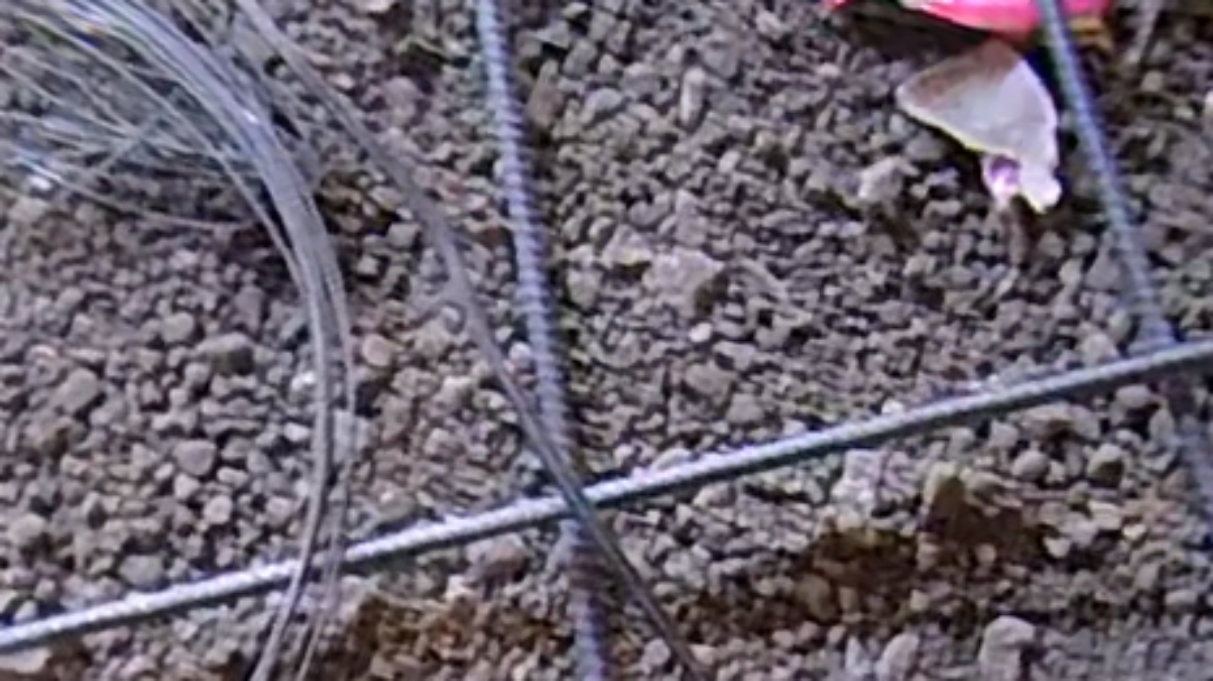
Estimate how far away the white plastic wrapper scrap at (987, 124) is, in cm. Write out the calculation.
Opposite edges: (915, 72), (1054, 207)
True span ≈ 7.8 cm
Apparent span = √((1054 − 915)² + (207 − 72)²) = 194 px
Focal length ≈ 1470 px
Distance = focal length × true span / apparent span = 1470 × 7.8 / 194 = 59.1 cm
